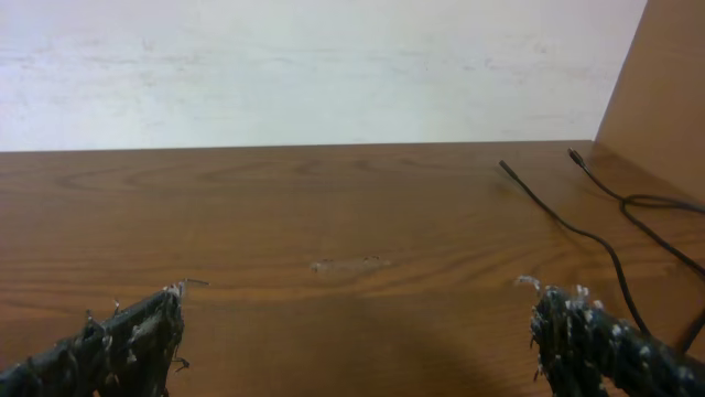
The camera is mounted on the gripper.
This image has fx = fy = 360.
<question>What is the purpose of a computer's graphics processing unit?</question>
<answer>A graphics processing unit performs many calculations in parallel, chiefly to render images and video.</answer>
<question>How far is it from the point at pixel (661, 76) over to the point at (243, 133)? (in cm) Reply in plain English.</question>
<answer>distance from the point at pixel (661, 76) to the point at (243, 133) is roughly 66.7 centimetres</answer>
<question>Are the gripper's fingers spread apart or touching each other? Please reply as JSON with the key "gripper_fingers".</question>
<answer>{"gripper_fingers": "spread apart"}</answer>
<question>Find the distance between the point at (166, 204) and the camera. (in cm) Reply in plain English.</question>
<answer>The point at (166, 204) sits 44.8 centimetres from the camera.</answer>
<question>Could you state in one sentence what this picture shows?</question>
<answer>The picture shows a largely empty wood-grain surface with black cables on the right and two dark, worn gripper fingers at the lower corners.</answer>
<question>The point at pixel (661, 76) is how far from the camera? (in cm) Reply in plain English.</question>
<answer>In camera coordinates, the point at pixel (661, 76) has a depth of 54.7 centimetres.</answer>
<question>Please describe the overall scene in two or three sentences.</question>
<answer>A brown wood-grain surface extends toward a pale, lightly marked vertical surface at the back, with a brown panel on the right. Two black cables lie on the right side of the surface. Two dark, frayed-looking gripper fingers enter the view from the lower left and lower right corners.</answer>
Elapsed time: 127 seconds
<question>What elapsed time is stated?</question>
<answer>127 seconds</answer>
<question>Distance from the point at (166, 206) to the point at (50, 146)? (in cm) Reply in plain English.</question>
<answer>The Euclidean distance from the point at (50, 146) to the point at (166, 206) measures 30.7 centimetres.</answer>
